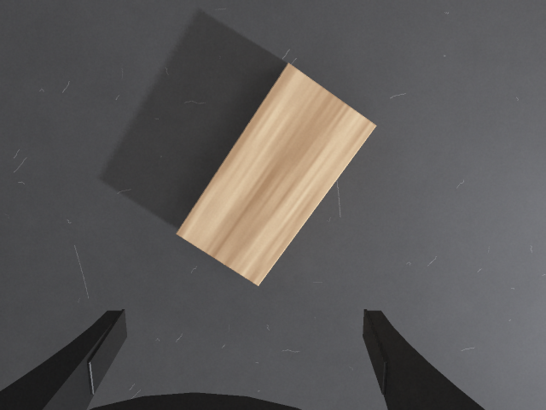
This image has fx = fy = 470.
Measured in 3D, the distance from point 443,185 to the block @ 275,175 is 3.9 in.
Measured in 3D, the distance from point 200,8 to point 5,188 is 6.1 in.
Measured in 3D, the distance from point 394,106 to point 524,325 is 6.2 in.
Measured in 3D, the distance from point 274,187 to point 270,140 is 0.9 in.
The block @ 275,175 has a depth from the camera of 9.4 in.
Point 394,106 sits 10.1 in from the camera.
